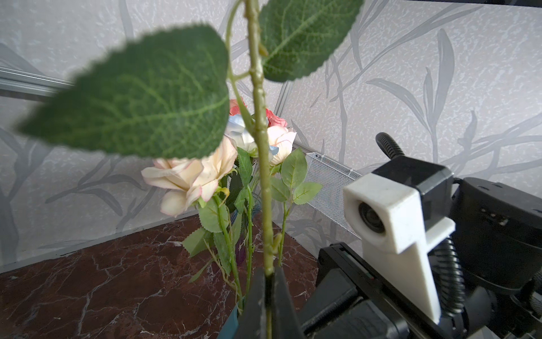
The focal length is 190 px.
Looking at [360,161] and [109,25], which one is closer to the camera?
[109,25]

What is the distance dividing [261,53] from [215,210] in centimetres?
16.5

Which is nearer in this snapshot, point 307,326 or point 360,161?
point 307,326

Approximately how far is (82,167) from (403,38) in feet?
3.410

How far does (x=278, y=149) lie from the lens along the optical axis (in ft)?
0.967

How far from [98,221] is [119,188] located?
0.107 metres

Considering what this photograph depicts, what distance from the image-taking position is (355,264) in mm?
145

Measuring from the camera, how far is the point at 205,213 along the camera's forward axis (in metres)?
0.194

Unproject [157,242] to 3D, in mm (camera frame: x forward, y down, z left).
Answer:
(605, 221, 359)

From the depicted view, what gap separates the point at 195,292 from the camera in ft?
1.686

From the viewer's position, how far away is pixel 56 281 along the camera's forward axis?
16.85 inches

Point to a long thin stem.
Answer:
(260, 147)

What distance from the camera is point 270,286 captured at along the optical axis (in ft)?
0.257

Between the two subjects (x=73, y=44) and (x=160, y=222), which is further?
(x=160, y=222)

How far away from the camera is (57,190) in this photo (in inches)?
17.79

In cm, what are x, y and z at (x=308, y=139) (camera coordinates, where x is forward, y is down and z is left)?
(89.0, -12.6, -18.0)

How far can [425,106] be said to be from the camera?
25.19 inches

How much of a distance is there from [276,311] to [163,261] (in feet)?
2.039
